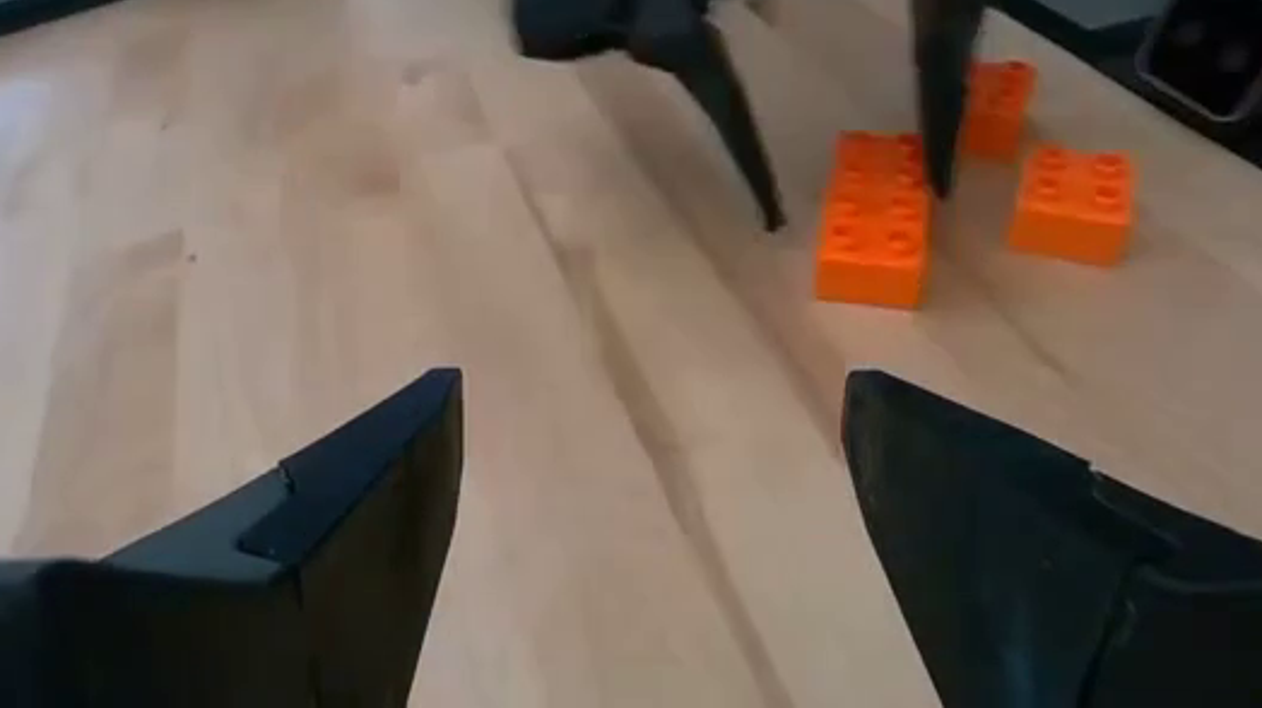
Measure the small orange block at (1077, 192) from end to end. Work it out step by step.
Real size: about 3.7 cm
Edge pixels: (1065, 259), (1085, 152)
Size in pixels = sqrt((1085 - 1065)^2 + (259 - 152)^2) = 109 px
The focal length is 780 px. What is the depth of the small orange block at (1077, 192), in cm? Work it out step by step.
Depth = focal length * real size / size in pixels = 780 * 3.7 / 109 = 26.5 cm
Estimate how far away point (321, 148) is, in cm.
35.8
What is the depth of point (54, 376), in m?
0.282
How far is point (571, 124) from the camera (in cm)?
34.2
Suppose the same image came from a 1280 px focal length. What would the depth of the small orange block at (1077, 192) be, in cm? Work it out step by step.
Depth = focal length * real size / size in pixels = 1280 * 3.7 / 109 = 43.4 cm
